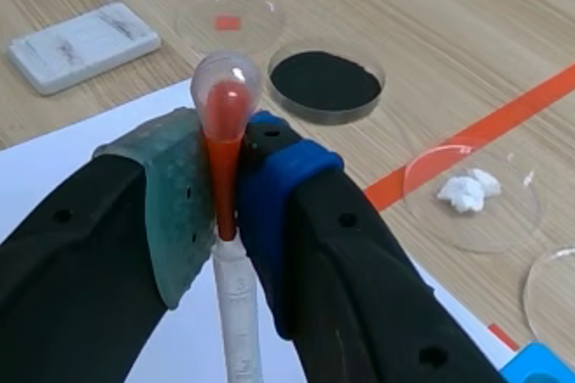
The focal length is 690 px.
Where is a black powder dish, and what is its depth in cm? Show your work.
Pixel: (327, 84)
Edge pixels: (270, 82), (383, 82)
Apparent size = 383 - 270 = 113 px
True size ≈ 8.9 cm
Distance = focal length · true size / apparent size = 690 · 8.9 / 113 = 54.3 cm
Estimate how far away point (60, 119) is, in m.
0.491
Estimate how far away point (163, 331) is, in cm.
37.1
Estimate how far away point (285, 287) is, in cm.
10.3
